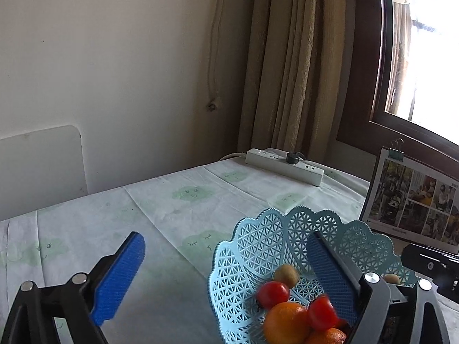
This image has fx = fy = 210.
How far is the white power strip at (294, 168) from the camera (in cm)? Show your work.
Actual size ~ 18.4 cm
Edge pixels: (246, 153), (322, 177)
Size in the image = sqrt((322 - 246)**2 + (177 - 153)**2) = 80 px
Depth = focal length * actual size / size in the image = 210 * 18.4 / 80 = 48.3 cm
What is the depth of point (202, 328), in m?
0.142
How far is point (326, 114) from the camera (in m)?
0.679
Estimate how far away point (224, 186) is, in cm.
38.1
